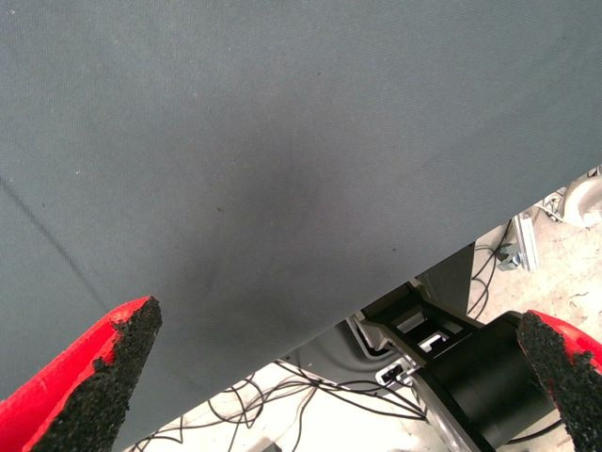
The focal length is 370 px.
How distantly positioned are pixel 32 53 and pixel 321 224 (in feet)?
0.466

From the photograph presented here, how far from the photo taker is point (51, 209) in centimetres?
15.8

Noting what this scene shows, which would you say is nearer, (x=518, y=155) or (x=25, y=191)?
(x=25, y=191)

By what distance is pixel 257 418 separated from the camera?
3.972ft

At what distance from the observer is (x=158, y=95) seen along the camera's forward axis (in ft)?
0.514

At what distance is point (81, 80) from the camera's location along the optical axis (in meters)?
0.148

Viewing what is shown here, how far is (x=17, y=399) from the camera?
0.062 meters

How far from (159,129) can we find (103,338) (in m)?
0.110

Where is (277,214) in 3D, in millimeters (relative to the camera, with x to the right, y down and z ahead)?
(-15, -8, 184)

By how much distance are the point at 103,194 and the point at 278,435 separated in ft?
4.277

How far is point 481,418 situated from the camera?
1.348ft

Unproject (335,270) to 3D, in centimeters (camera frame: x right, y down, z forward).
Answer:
(1.5, 2.2, 20.1)

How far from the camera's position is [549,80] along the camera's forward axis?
0.203 metres

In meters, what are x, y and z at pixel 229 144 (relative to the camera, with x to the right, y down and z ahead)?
(-0.036, -0.040, 0.170)

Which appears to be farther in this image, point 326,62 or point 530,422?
point 530,422

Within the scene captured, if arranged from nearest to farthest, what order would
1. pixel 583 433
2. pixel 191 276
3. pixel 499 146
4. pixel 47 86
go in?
pixel 583 433, pixel 47 86, pixel 191 276, pixel 499 146

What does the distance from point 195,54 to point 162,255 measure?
0.092 meters

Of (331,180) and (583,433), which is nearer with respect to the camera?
(583,433)

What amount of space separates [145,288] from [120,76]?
3.79 inches

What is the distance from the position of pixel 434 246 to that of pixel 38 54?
0.685 feet

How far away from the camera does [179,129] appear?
162mm

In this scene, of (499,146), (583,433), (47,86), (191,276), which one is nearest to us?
(583,433)

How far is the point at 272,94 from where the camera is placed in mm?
168
